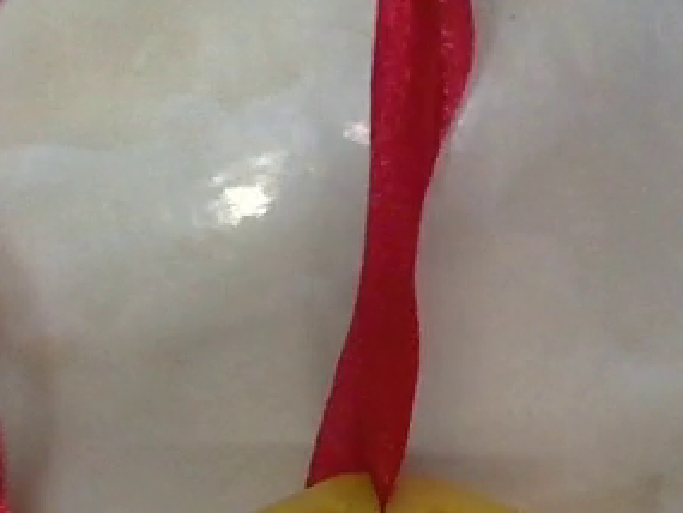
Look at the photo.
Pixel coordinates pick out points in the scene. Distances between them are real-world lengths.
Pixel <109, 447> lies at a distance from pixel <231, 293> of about 23 mm.
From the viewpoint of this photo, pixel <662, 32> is 81 mm away.
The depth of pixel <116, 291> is 100 mm.
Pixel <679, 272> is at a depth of 87 mm.
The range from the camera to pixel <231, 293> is 97 mm.
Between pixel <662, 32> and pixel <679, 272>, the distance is 22 mm.
